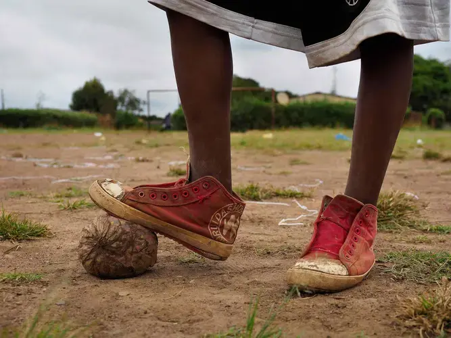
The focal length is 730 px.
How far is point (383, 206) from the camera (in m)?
1.512
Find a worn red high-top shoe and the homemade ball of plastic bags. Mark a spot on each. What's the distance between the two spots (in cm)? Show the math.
Worn red high-top shoe: pixel (178, 211), depth: about 111.2 cm
Homemade ball of plastic bags: pixel (117, 248), depth: about 110.2 cm
Difference across the image: about 10.7 cm
Depth difference = 111.2 - 110.2 = 1.0 cm
Total distance = sqrt(difference across the image^2 + depth difference^2) = sqrt(10.7^2 + 1.0^2) = 10.7 cm
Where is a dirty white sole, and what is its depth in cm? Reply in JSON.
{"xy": [160, 226], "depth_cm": 111.2}
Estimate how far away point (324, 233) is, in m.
1.089
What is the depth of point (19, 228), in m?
1.314
